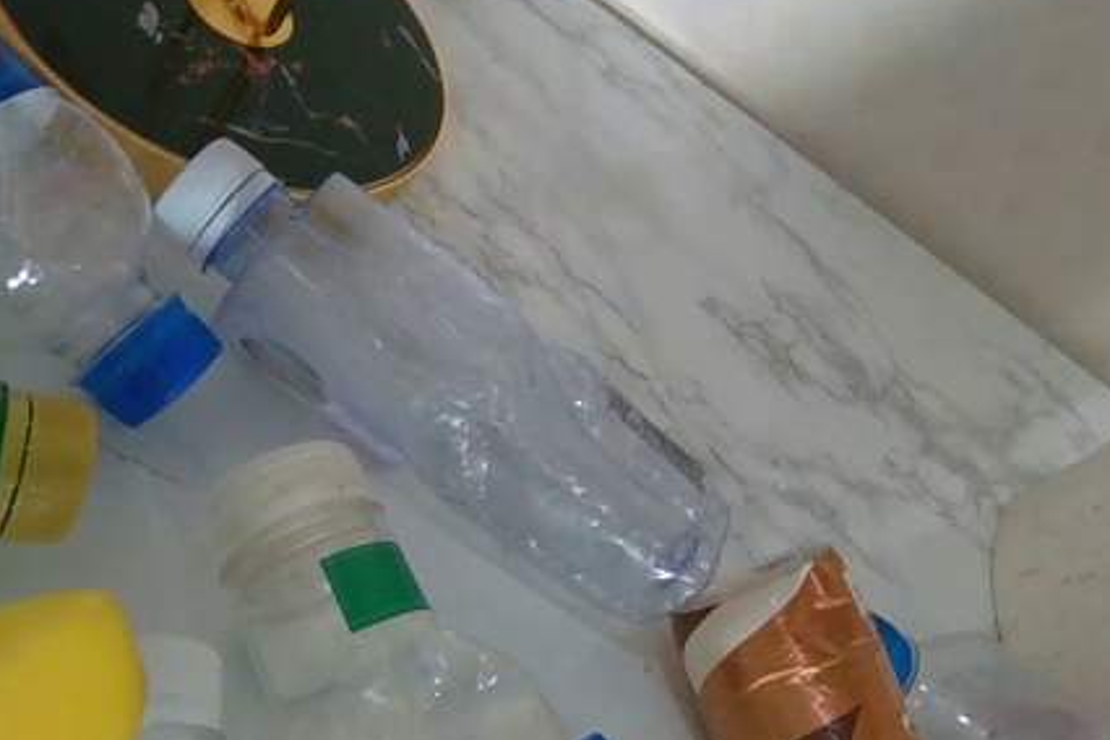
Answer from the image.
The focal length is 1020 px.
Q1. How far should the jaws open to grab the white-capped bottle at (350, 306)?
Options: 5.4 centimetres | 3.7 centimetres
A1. 5.4 centimetres

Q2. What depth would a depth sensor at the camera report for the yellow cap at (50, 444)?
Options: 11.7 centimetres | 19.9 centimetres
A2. 19.9 centimetres

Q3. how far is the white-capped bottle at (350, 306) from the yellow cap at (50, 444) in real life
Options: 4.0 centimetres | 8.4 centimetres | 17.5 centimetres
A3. 8.4 centimetres

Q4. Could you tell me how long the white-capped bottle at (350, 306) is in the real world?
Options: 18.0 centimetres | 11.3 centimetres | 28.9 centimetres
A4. 18.0 centimetres

